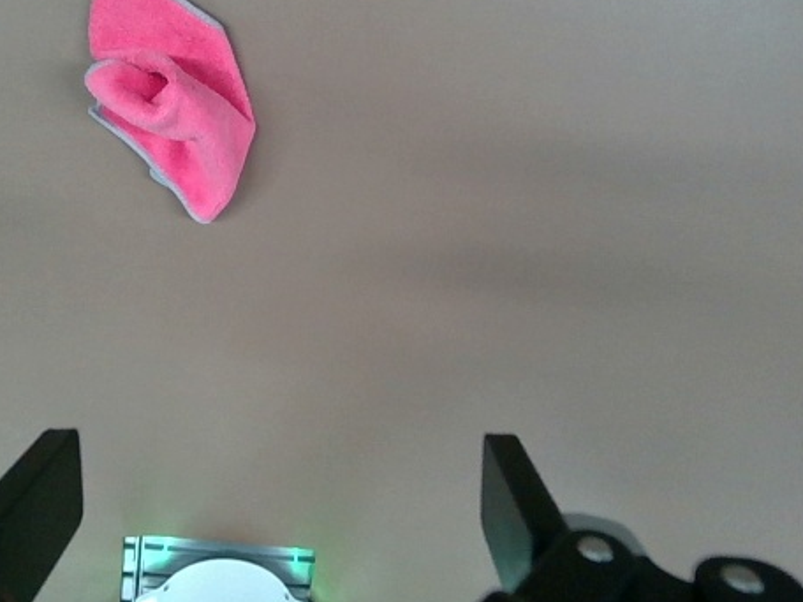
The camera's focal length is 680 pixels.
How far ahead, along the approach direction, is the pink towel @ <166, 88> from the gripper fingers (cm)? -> Approximately 30.5 cm.
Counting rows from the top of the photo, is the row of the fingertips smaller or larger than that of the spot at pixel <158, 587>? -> Smaller.
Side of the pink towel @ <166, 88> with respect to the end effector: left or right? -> Left.
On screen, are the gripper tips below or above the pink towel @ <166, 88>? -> Below.
